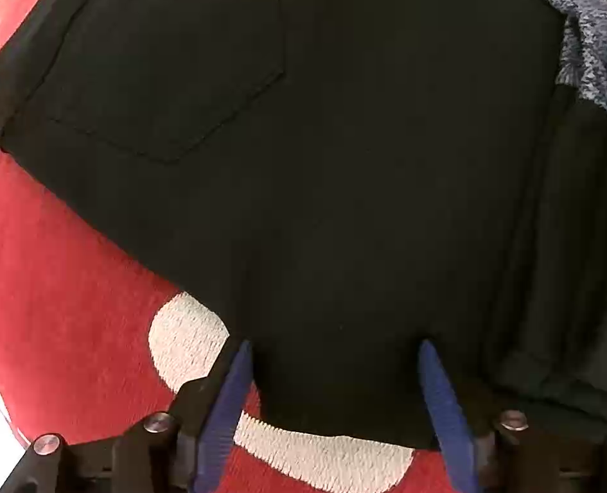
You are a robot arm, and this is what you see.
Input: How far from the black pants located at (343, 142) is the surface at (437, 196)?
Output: 3.8 cm.
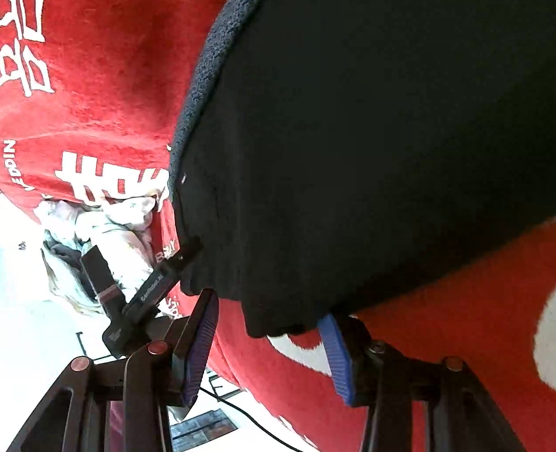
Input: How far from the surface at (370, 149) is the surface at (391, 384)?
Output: 8.4 cm.
